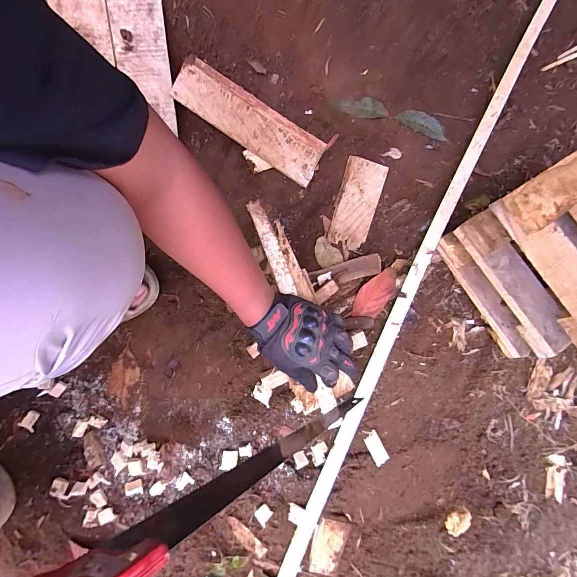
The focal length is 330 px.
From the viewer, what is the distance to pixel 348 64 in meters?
0.62

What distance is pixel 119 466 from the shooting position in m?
0.55

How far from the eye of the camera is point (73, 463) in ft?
1.82

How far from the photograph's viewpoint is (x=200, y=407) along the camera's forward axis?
1.927 feet

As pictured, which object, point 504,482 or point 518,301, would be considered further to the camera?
point 504,482

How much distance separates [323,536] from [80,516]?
39.8cm

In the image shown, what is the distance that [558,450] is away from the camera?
638mm

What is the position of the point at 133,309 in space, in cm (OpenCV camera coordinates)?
(-25.9, 3.4, 55.8)

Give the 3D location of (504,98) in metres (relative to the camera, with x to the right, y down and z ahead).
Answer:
(0.399, -0.350, 0.609)

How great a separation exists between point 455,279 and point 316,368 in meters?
0.34

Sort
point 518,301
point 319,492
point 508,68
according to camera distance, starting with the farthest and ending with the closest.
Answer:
point 508,68
point 319,492
point 518,301

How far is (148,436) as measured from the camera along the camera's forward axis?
564mm

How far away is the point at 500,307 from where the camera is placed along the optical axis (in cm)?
57.7

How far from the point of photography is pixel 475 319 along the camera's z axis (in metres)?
0.61

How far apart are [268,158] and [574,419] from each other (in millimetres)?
745

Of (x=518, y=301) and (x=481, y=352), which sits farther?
(x=481, y=352)

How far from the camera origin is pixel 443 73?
2.090 ft

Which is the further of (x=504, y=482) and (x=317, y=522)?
(x=504, y=482)

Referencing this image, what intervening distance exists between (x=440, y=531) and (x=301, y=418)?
324mm

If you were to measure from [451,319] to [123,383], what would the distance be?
23.55 inches

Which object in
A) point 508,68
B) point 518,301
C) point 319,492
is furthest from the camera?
point 508,68

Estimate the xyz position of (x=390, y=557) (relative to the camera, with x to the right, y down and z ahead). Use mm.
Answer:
(180, 475, 593)

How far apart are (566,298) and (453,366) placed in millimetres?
215
